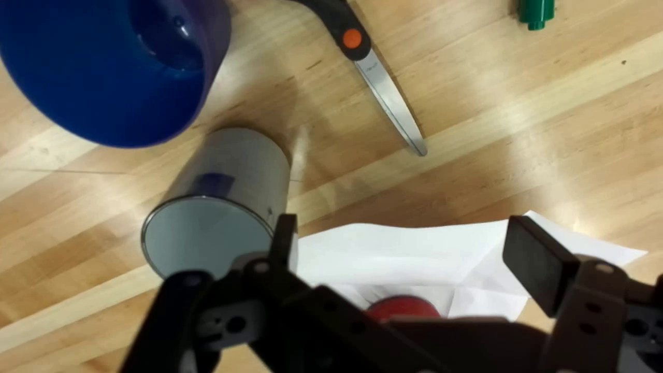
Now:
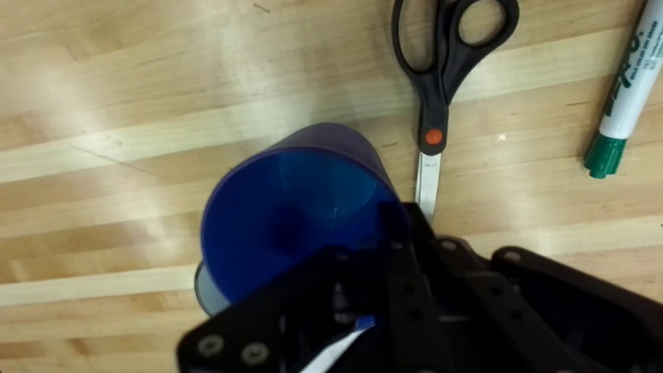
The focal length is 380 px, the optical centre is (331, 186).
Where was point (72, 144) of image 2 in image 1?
[0, 167]
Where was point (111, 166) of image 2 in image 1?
[49, 176]
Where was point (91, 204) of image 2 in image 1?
[47, 222]
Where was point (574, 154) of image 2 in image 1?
[506, 13]
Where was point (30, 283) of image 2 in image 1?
[25, 319]
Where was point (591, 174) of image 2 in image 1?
[530, 27]
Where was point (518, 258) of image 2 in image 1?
on the gripper
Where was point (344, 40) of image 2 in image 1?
out of view
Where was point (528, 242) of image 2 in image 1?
[491, 125]
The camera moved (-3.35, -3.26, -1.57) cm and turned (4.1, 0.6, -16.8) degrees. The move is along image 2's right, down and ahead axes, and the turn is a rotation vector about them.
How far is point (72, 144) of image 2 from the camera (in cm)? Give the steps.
Same point in image 1: (0, 167)
Lens distortion: small
Without the rotation = (0, 167) rotated by (-4.1, -0.6, 16.8) degrees = (12, 98)
Shift in x = 12 - 72 = -60 px
Pixels from centre = 12 - 331 = -319 px
Depth = (focal length * move right - pixels from centre * move ahead) / shift = (380 * (-3.35) - (-319) * (-1.57)) / (-60) = (-1273 - 500.83) / (-60) = -1773.83 / (-60) = 29.6 cm
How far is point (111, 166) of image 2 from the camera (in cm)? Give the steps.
Same point in image 1: (49, 176)
Lens distortion: small
Without the rotation = (49, 176) rotated by (-4.1, -0.6, 16.8) degrees = (56, 121)
Shift in x = 56 - 111 = -55 px
Pixels from centre = 56 - 331 = -275 px
Depth = (focal length * move right - pixels from centre * move ahead) / shift = (380 * (-3.35) - (-275) * (-1.57)) / (-55) = (-1273 - 431.75) / (-55) = -1704.75 / (-55) = 31.0 cm
